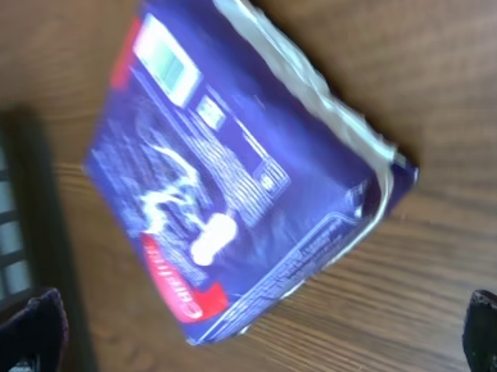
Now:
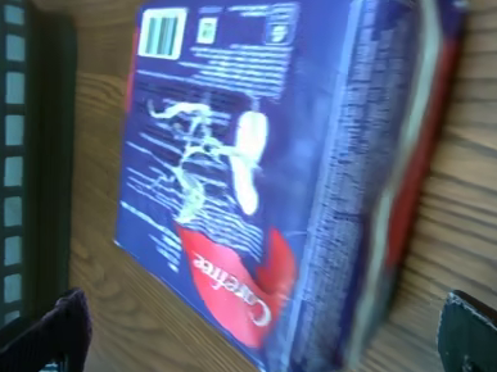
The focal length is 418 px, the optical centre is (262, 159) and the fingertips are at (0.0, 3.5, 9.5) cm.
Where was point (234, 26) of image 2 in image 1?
[235, 136]
